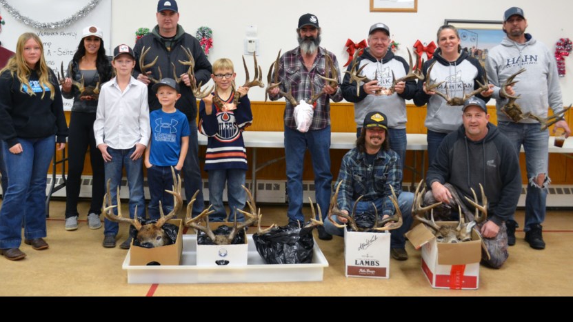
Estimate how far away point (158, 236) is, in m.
3.707
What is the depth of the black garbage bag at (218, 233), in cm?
369.5
